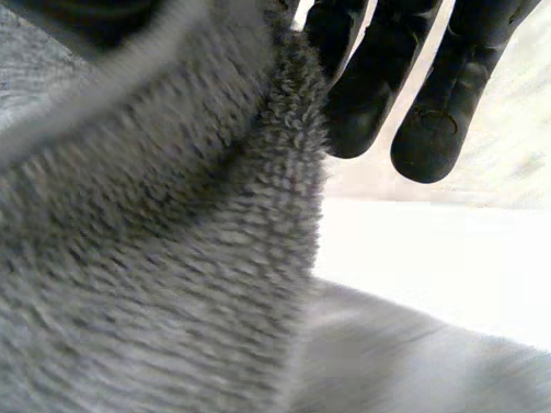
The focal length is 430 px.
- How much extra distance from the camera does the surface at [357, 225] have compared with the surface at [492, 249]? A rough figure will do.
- About 0.11 meters.
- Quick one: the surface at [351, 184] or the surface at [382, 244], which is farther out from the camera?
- The surface at [351, 184].
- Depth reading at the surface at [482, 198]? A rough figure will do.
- About 0.61 meters.
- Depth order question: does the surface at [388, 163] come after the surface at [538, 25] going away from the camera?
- Yes.
